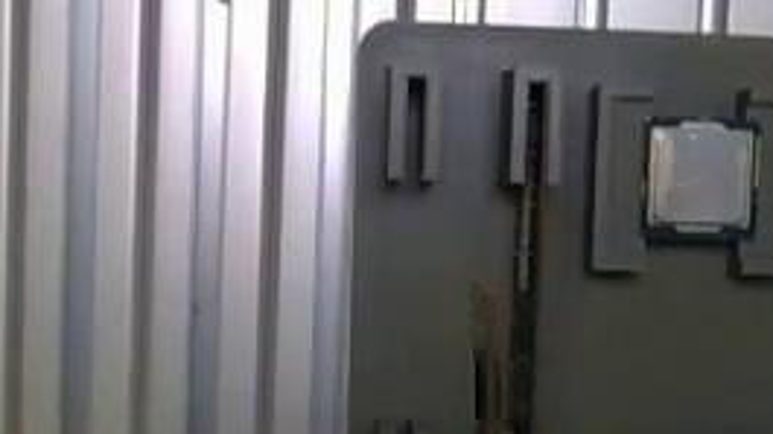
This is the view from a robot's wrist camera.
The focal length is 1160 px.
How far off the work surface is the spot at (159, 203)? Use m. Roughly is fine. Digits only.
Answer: 0.00
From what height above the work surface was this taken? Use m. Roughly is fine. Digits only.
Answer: 0.37
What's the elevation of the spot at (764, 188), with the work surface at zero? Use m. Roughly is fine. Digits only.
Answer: 0.02
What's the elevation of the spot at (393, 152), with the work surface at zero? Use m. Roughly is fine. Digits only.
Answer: 0.03
